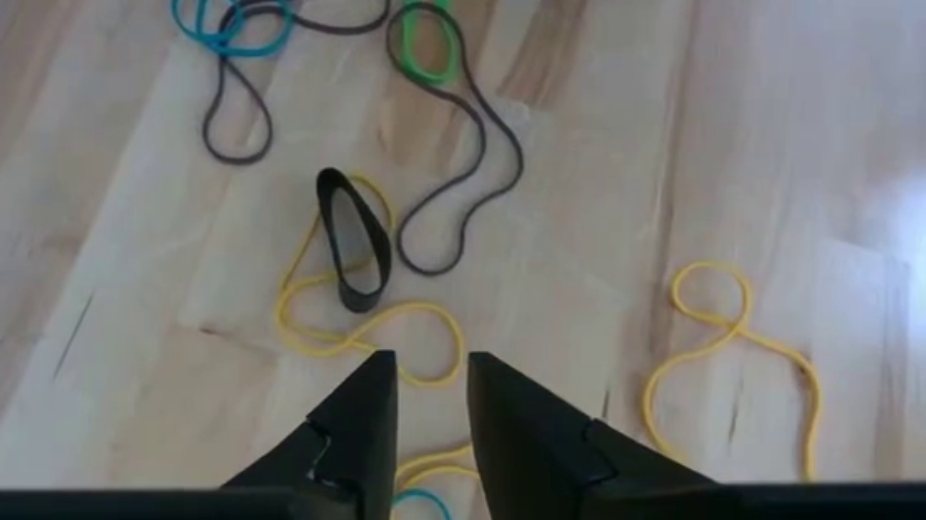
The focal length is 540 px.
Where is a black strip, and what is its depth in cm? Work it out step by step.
Pixel: (360, 300)
Edges: (342, 173), (373, 306)
Size in the image = √((373 − 342)² + (306 − 173)²) = 137 px
True size ≈ 5.4 cm
Depth = focal length × true size / size in the image = 540 × 5.4 / 137 = 21.3 cm
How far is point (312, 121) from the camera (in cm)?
23.6
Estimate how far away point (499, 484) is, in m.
0.09
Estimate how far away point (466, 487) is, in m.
0.21
